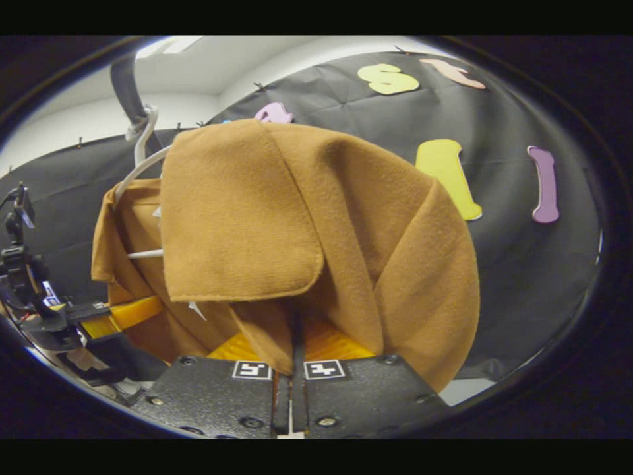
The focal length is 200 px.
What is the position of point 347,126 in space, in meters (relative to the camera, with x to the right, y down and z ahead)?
(0.106, -0.377, 0.495)

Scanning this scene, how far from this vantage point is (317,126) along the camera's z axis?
0.551m

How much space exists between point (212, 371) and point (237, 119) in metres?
0.963

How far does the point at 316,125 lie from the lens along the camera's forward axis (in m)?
0.552

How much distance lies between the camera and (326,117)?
51.8 centimetres

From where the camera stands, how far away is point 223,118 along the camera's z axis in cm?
69.4

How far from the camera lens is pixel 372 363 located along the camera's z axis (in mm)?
69

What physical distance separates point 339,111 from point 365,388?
67.2 centimetres

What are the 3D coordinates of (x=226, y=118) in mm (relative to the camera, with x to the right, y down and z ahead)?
(-385, -657, 690)

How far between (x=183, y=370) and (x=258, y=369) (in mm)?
34

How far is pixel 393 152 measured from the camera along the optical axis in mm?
452

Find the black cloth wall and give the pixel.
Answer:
(525, 278)

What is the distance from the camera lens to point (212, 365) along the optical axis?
0.193ft

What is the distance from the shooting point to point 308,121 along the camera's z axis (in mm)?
559
